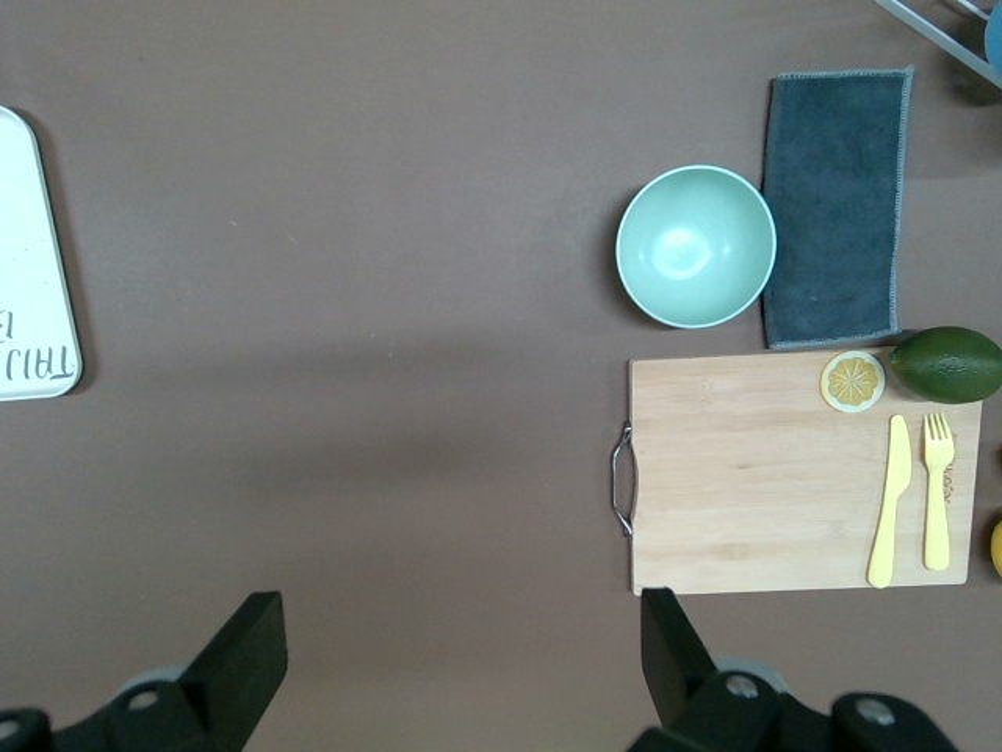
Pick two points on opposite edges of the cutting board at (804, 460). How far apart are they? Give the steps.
Real size ≈ 23.5 cm
Edge pixels: (801, 352), (809, 587)
Apparent size = √((809 − 801)² + (587 − 352)²) = 235 px
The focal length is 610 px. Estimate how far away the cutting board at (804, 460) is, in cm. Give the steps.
Depth = focal length × real size ÷ apparent size = 610 × 23.5 ÷ 235 = 61.0 cm
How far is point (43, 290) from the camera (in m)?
0.57
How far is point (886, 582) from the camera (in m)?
0.59
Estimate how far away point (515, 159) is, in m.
0.54
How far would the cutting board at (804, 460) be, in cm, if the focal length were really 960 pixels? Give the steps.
Depth = focal length × real size ÷ apparent size = 960 × 23.5 ÷ 235 = 96.0 cm
